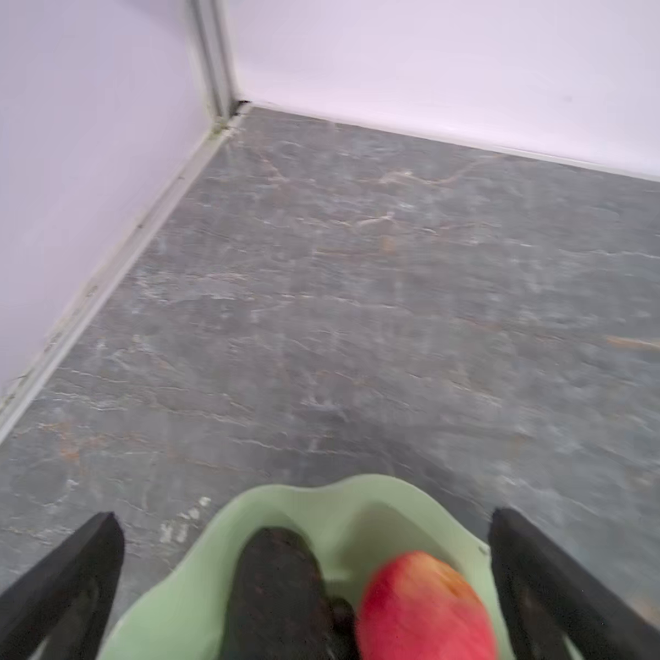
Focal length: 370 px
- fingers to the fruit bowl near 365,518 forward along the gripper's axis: 6.8 cm.
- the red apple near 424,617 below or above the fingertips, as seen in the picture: Below.
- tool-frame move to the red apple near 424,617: 5.0 cm right / 6.8 cm down / 1.8 cm forward.
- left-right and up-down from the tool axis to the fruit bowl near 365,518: 3.7 cm right / 8.2 cm down.
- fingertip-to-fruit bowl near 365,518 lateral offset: 3.7 cm right.
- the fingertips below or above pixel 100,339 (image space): Below.
